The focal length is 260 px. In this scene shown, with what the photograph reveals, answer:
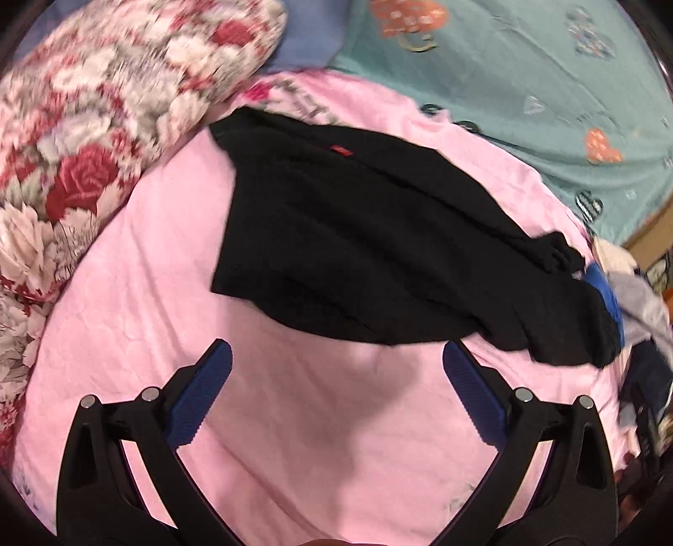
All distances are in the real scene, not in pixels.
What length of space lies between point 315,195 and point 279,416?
7.47 inches

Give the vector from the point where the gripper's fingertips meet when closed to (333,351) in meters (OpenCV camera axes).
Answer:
(-0.001, 0.032, 0.068)

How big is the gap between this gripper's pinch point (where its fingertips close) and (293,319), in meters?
0.075

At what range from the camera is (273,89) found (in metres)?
0.344

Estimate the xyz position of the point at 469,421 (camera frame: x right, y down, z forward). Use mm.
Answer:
(128, 148, 192)

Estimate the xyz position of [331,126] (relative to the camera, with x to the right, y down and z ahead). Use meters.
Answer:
(-0.005, -0.179, 0.296)

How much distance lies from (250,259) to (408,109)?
1.237 ft

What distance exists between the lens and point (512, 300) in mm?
266

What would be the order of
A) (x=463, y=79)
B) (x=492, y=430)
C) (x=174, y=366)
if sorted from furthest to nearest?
(x=463, y=79)
(x=174, y=366)
(x=492, y=430)

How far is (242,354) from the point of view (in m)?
0.177

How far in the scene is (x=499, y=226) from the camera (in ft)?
1.041

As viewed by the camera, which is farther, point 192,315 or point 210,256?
point 210,256

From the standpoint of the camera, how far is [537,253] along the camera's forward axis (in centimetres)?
32.6

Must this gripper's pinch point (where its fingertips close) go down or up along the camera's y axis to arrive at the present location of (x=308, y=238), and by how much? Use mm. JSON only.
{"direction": "up", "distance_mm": 59}

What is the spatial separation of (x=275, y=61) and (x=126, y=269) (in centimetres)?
43.1

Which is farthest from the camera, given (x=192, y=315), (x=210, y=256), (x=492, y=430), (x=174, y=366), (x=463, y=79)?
(x=463, y=79)

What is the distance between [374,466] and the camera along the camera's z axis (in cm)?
15.6

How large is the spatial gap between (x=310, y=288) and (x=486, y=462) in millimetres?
249

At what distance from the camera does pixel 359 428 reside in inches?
6.74

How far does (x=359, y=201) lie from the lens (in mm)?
251

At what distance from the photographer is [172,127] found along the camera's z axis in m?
0.215

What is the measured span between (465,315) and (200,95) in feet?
1.249

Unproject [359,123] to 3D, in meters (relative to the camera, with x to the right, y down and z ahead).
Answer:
(0.037, -0.222, 0.356)

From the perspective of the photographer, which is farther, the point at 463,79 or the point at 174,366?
the point at 463,79

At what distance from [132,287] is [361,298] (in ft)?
0.637

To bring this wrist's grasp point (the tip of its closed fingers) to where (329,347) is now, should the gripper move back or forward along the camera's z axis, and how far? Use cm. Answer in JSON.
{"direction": "forward", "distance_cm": 6.9}

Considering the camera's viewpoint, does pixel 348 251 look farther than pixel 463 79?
No
